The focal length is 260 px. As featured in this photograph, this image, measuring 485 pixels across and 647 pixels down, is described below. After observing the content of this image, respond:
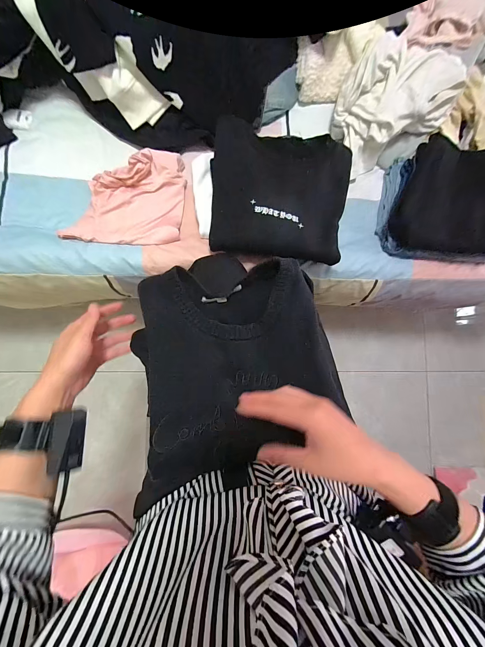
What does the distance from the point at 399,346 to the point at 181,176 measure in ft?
3.146

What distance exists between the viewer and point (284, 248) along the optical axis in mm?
517

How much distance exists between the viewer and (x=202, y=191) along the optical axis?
57.3cm

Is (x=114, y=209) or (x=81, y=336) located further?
(x=114, y=209)

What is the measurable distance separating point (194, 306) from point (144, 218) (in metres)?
0.310

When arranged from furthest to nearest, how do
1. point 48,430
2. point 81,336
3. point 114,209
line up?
point 114,209 → point 81,336 → point 48,430

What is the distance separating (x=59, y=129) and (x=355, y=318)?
105.1 centimetres

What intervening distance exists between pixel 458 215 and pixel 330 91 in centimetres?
43.5

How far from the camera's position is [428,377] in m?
1.054

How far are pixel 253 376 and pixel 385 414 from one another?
808 millimetres

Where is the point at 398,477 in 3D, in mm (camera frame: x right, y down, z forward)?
(156, 155, 264)

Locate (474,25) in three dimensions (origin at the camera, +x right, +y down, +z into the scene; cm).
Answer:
(60.7, -77.8, 69.0)

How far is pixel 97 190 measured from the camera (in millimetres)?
561

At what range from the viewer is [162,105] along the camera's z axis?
0.552 metres

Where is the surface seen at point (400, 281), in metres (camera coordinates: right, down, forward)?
(0.377, -0.100, 0.629)

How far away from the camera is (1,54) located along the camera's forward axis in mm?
492

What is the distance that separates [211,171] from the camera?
22.39 inches

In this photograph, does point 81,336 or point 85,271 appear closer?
point 81,336

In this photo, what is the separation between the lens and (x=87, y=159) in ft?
1.996

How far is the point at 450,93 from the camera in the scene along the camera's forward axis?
1.955 ft

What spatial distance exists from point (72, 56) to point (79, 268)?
0.390m

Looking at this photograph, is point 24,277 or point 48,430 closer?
point 48,430

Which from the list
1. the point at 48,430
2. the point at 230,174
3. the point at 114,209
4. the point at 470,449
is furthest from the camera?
the point at 470,449
